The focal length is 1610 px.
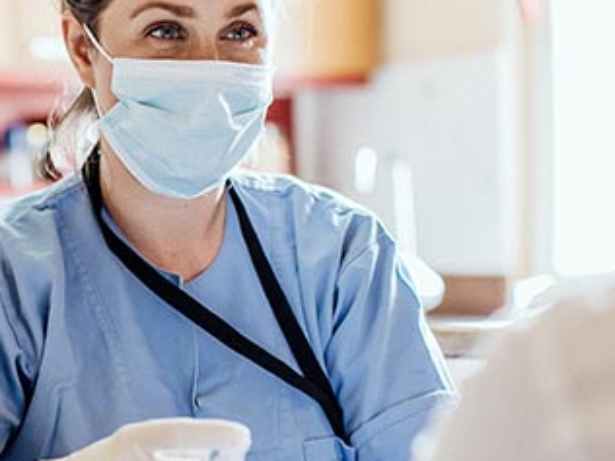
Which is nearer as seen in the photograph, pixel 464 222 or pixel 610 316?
pixel 610 316

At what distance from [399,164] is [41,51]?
0.85 meters

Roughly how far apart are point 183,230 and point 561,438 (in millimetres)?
986

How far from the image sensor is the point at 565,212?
10.9 ft

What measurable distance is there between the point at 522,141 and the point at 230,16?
69.9 inches

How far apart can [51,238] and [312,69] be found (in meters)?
2.08

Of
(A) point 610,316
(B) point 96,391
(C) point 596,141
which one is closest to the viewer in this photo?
(A) point 610,316

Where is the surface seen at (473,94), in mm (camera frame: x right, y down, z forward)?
(347, -286, 3419)

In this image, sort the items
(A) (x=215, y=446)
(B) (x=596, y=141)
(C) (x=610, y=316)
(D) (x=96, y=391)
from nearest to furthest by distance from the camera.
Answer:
(C) (x=610, y=316) → (A) (x=215, y=446) → (D) (x=96, y=391) → (B) (x=596, y=141)

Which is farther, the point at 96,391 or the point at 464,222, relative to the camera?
the point at 464,222

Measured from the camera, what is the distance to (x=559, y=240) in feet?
10.9

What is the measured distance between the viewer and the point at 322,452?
5.27ft

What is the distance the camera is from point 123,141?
167cm

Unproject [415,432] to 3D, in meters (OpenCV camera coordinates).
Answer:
(0.11, 0.20, 1.62)

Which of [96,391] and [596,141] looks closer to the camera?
[96,391]

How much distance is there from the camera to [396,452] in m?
1.61

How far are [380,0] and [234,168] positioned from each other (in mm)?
2067

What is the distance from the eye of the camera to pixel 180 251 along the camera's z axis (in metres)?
1.70

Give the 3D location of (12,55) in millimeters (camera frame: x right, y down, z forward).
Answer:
(-626, -373, 3392)

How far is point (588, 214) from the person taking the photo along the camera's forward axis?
130 inches

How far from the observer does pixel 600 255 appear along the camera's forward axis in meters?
3.25

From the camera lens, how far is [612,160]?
10.6 feet

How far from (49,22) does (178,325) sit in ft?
6.26
